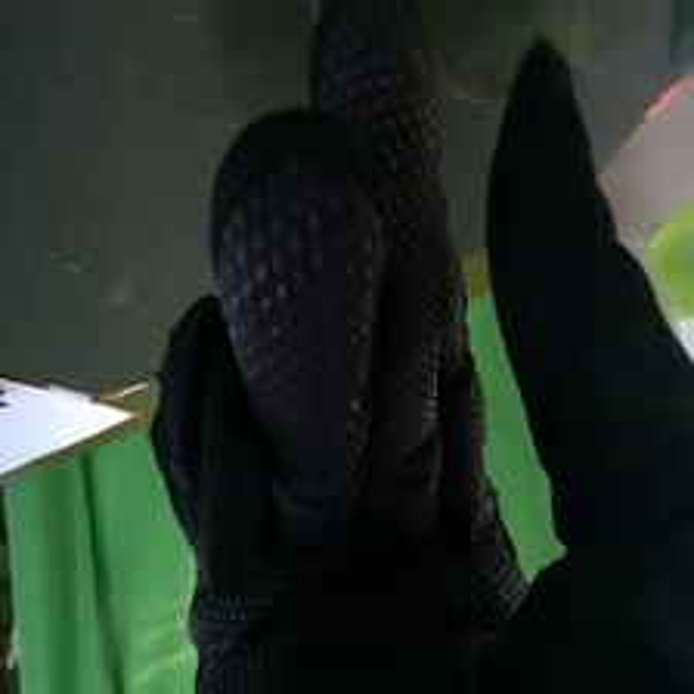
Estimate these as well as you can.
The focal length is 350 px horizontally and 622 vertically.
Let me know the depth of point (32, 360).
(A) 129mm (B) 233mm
(B)
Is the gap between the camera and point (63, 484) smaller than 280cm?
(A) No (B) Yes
(B)
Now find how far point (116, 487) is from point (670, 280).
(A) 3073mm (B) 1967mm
(A)
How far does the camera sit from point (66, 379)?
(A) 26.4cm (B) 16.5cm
(A)
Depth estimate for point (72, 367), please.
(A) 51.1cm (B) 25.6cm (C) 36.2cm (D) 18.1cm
(B)
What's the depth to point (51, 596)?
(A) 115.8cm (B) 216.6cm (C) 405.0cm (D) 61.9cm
(A)
